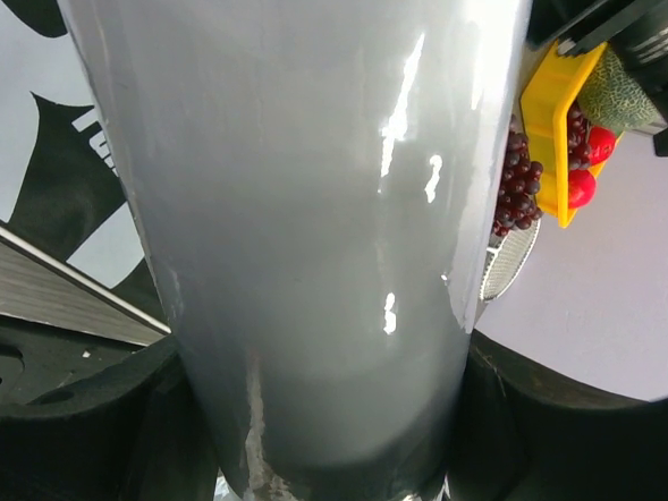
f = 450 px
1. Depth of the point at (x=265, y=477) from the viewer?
9.3 cm
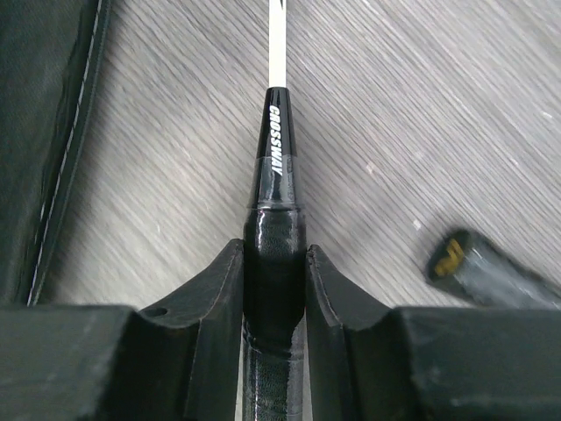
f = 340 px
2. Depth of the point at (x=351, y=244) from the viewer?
16.0 cm
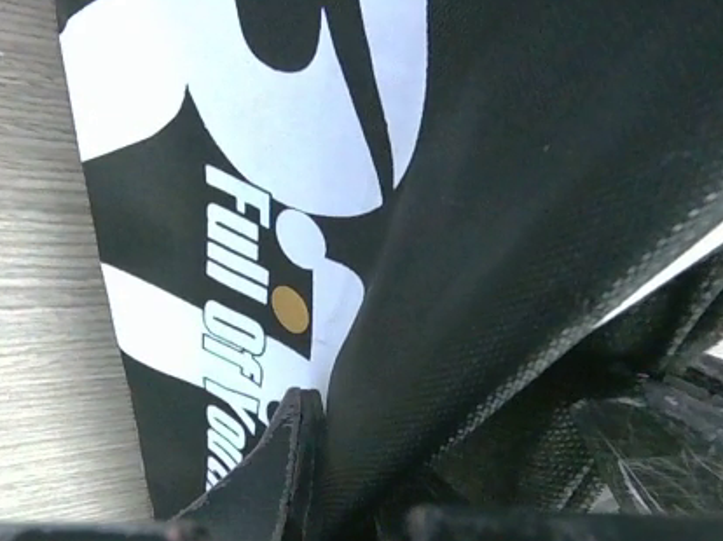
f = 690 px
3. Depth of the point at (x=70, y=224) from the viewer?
19.2 cm
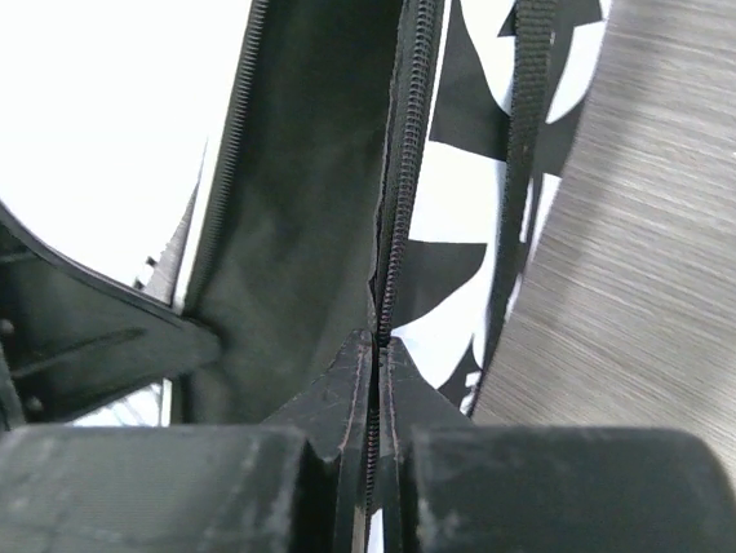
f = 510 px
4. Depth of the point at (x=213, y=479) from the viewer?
3.4 cm
